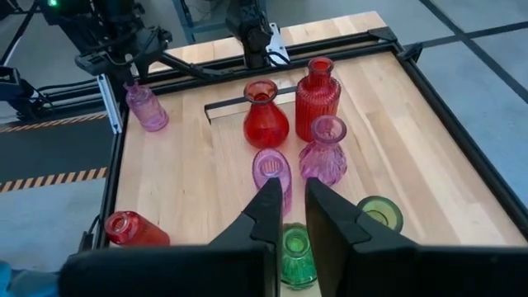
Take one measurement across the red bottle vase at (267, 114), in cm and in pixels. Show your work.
True size ≈ 5.4 cm
Endpoints: (247, 114), (285, 114)
Size in pixels = 285 - 247 = 38 px
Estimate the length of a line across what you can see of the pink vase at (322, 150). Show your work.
True size ≈ 4.9 cm
Endpoints: (302, 150), (342, 150)
Size in pixels = 342 - 302 = 40 px
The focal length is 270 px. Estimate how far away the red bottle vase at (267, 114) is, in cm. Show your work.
Distance = focal length × true size / size in pixels = 270 × 5.4 / 38 = 38.4 cm
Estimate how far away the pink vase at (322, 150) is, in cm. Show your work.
Distance = focal length × true size / size in pixels = 270 × 4.9 / 40 = 33.1 cm
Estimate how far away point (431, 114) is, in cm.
59.2
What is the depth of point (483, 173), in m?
0.50
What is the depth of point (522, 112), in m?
1.60
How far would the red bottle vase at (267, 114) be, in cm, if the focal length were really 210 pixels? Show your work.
Distance = focal length × true size / size in pixels = 210 × 5.4 / 38 = 29.8 cm
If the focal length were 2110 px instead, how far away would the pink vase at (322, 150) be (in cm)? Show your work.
Distance = focal length × true size / size in pixels = 2110 × 4.9 / 40 = 258.5 cm
